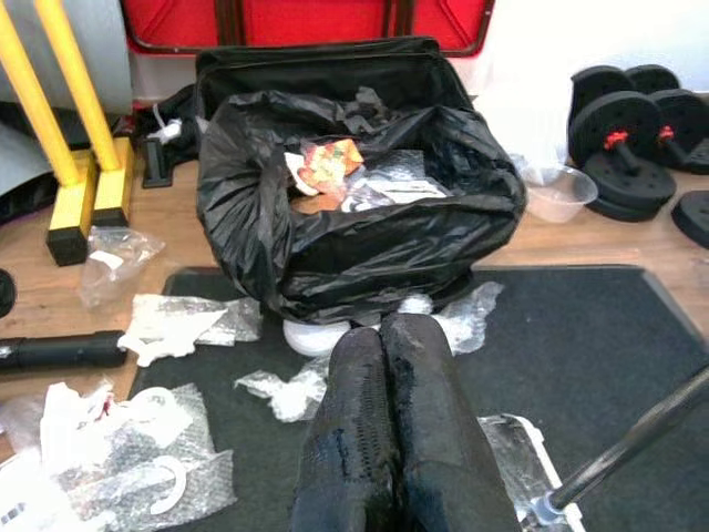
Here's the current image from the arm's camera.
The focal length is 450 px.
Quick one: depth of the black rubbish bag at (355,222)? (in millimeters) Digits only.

631

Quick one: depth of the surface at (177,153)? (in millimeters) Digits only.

1047

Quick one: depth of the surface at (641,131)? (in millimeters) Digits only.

1056

